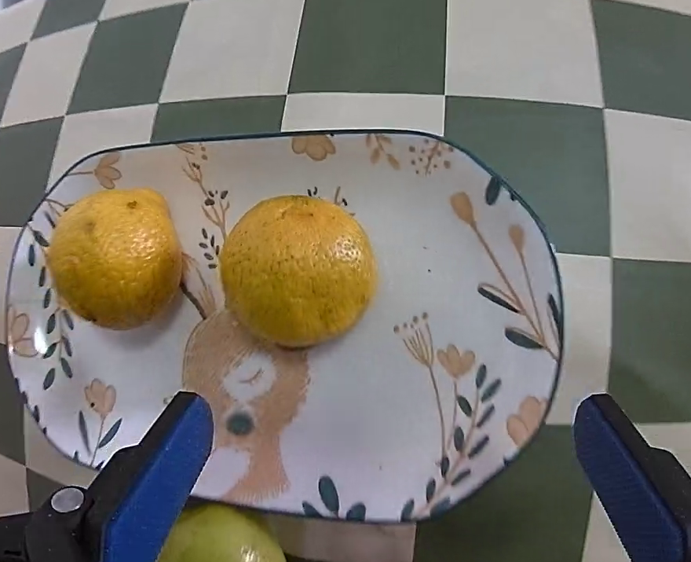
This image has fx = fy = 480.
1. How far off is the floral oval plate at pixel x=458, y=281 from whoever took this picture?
~194 mm
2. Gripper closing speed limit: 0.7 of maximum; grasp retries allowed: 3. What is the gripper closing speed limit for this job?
0.7 of maximum
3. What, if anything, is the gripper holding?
The gripper is open and isn't holding anything.
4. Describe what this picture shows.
Two orange-yellow citrus fruits sit on a white plate decorated with plants and an animal, on a green and white checkered surface, with a green fruit partly visible near the open gripper.
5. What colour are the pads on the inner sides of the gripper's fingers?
The pads on the gripper's fingers are blue.
